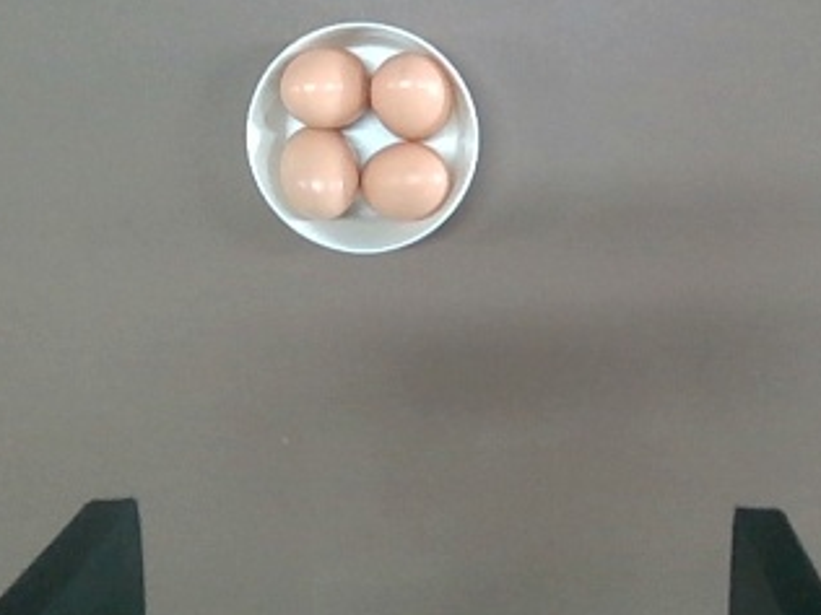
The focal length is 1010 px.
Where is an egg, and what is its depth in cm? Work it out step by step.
Position in the image: (326, 81)
Opposite edges: (281, 88), (367, 88)
Span in the image = 367 - 281 = 86 px
Real span: about 4.3 cm
Distance from the camera = focal length * real span / span in the image = 1010 * 4.3 / 86 = 50.5 cm
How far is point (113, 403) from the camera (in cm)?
58.2
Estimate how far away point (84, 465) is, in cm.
58.7
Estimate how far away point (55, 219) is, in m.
0.57
